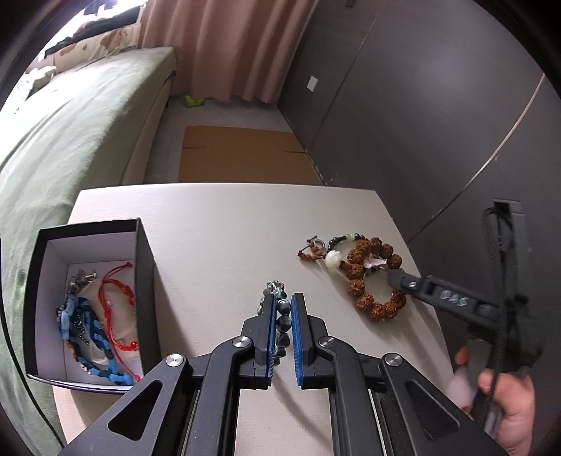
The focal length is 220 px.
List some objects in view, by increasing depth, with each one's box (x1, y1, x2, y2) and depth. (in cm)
red string bracelet: [98, 262, 141, 382]; 13.9 cm
brown cardboard sheet: [179, 126, 321, 185]; 93.2 cm

